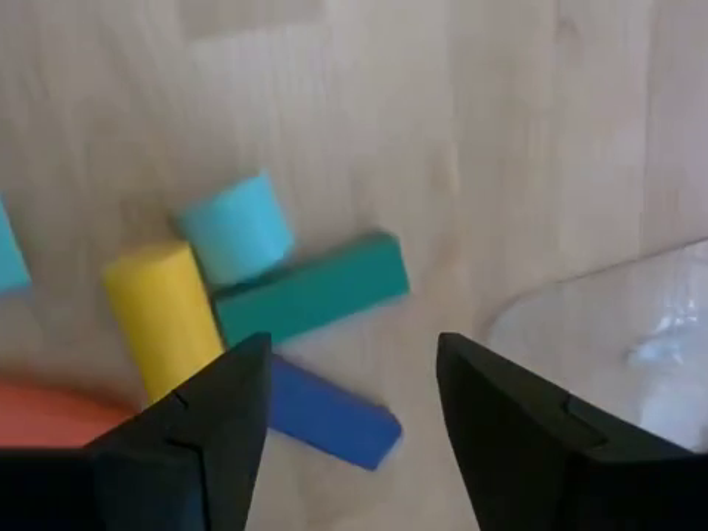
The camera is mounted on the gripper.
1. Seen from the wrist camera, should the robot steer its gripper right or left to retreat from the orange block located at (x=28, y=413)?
Right.
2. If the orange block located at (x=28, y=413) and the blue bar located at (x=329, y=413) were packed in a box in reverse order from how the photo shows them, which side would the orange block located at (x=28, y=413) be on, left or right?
Right.
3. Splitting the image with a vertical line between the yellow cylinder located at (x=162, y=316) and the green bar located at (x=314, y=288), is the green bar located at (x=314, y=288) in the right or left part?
Right.
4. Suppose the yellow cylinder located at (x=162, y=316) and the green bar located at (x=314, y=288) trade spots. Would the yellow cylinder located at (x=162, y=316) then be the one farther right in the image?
Yes.
